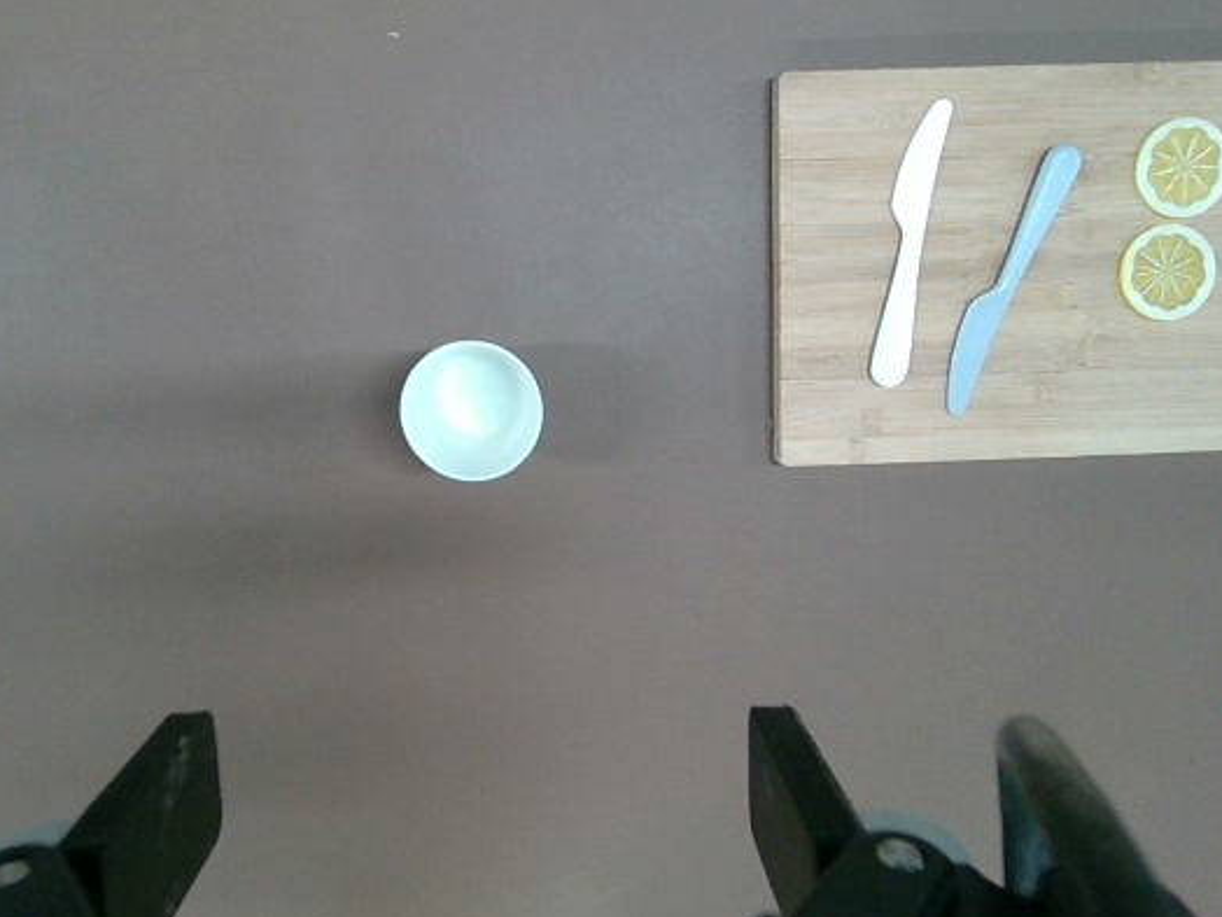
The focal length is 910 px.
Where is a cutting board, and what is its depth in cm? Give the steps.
Location: (1050, 390)
Edge pixels: (1022, 67), (1031, 459)
Span in the image = sqrt((1031 - 1022)^2 + (459 - 67)^2) = 392 px
Real span ≈ 23.9 cm
Distance = focal length * real span / span in the image = 910 * 23.9 / 392 = 55.5 cm
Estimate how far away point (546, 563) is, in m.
0.58
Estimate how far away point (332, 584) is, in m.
0.58
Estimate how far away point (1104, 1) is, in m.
0.55
